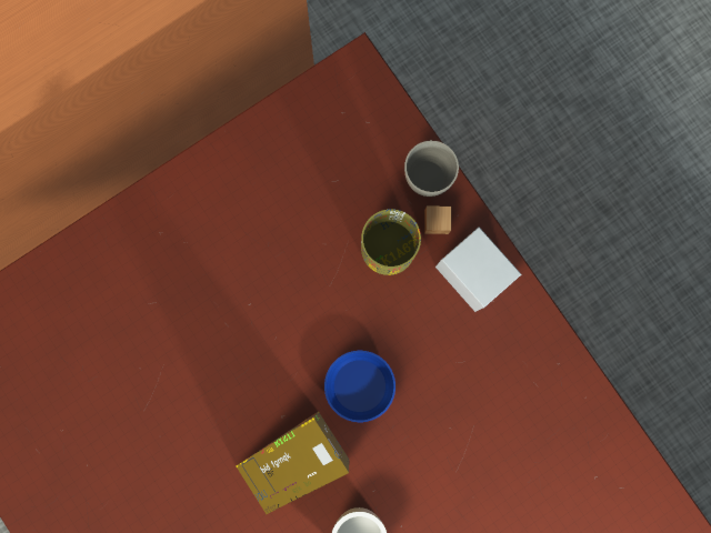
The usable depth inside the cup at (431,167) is 0.058 m.
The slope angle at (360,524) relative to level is 0°.
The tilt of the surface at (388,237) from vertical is 90°.
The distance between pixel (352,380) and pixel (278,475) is 0.139 m.
